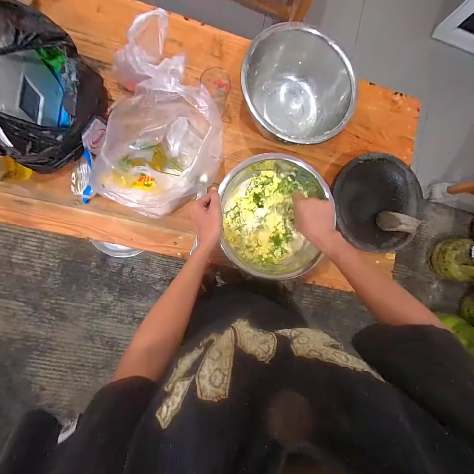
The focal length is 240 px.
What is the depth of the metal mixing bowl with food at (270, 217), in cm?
54.8
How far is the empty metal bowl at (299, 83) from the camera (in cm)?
56.8
